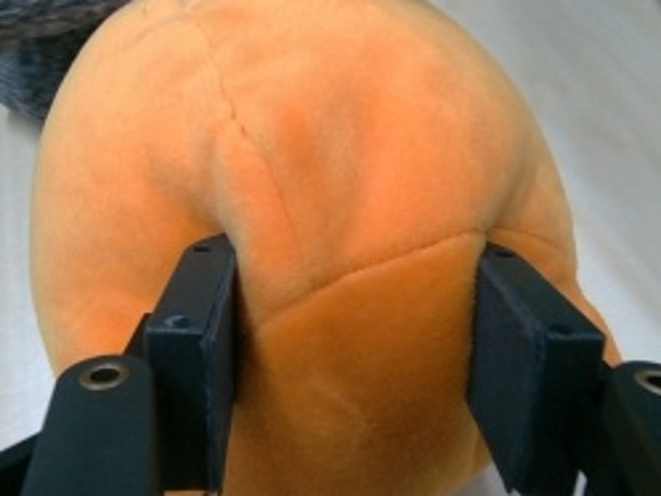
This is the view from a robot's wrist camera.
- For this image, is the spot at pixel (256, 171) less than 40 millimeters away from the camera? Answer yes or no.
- no
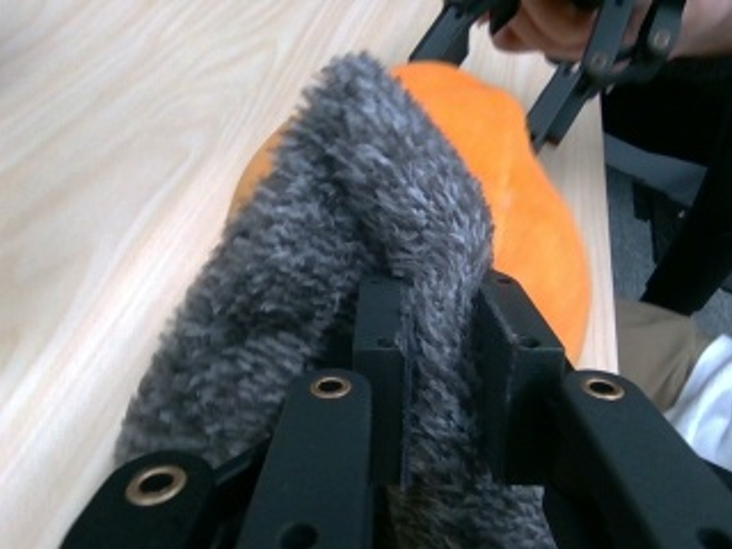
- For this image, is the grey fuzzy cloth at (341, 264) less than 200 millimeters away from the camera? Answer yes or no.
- yes
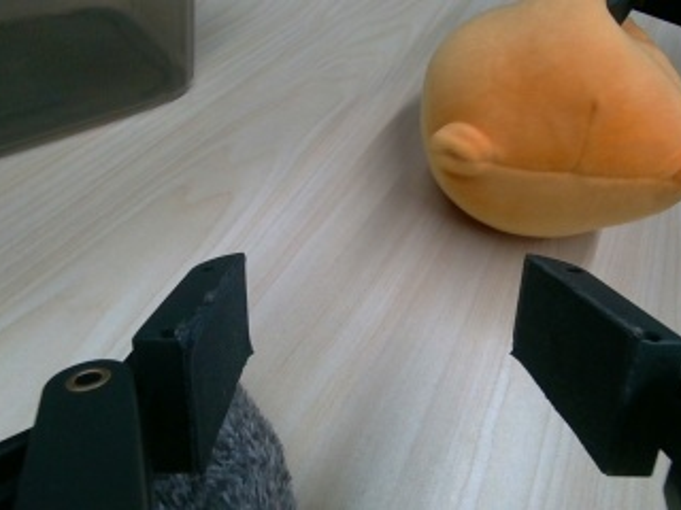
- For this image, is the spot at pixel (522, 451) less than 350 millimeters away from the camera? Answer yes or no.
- yes
